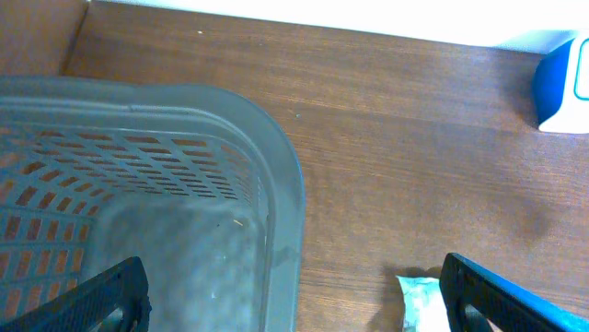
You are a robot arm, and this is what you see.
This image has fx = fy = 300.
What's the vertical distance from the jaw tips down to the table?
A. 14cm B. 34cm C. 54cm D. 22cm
B. 34cm
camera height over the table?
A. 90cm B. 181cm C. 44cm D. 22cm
C. 44cm
